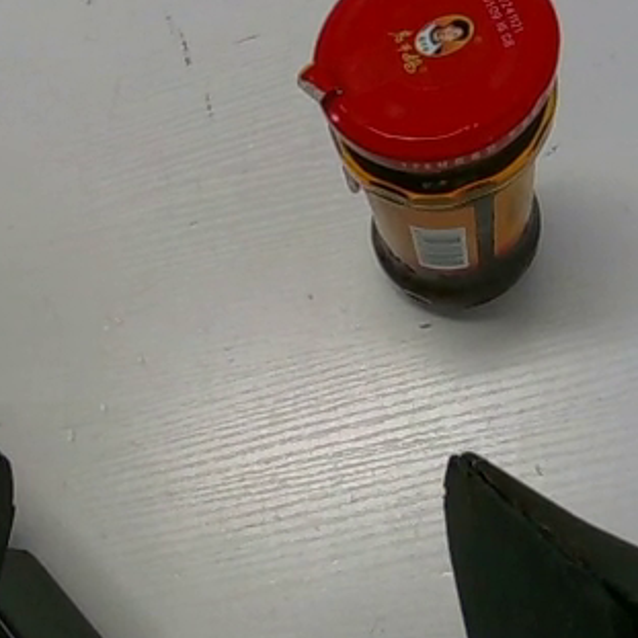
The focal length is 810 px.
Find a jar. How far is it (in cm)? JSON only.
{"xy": [431, 76], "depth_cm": 21.3}
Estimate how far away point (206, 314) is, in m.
0.365
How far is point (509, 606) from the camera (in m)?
0.111
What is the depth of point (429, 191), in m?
0.234
